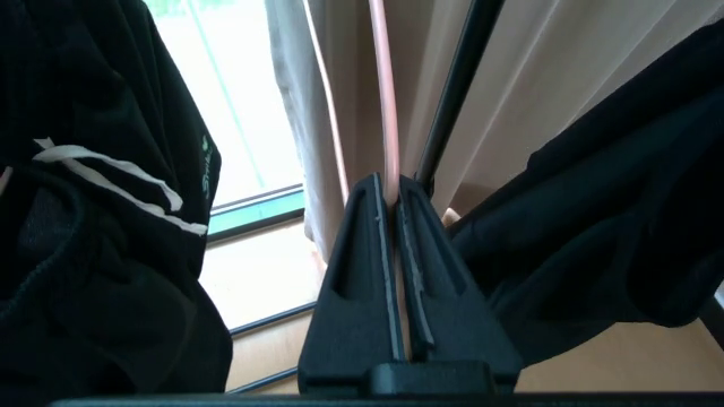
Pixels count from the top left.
<question>Could you check which is nearer to the camera, the spot at (315, 92) or the spot at (583, 357)?
a. the spot at (583, 357)
b. the spot at (315, 92)</question>
<answer>b</answer>
<question>Between the spot at (583, 357) and the spot at (662, 351), what's the distance?
a. 1145 mm
b. 537 mm
c. 252 mm
d. 2439 mm</question>
<answer>c</answer>
<question>camera to the spot at (425, 48) longer than camera to the spot at (244, 369)?
a. No
b. Yes</question>
<answer>a</answer>
<question>Need depth of the spot at (505, 35) from the camera.
a. 839 mm
b. 341 mm
c. 535 mm
d. 1315 mm</question>
<answer>c</answer>
<question>How far is the spot at (425, 48) to the spot at (315, 92)?
a. 80 mm
b. 37 mm
c. 174 mm</question>
<answer>c</answer>
<question>What's the z-distance of the spot at (692, 363) from the camera?
a. 568 mm
b. 1098 mm
c. 2123 mm</question>
<answer>b</answer>
<question>i need the depth for the spot at (662, 351)
a. 4941 mm
b. 1114 mm
c. 1830 mm
d. 3007 mm</question>
<answer>b</answer>
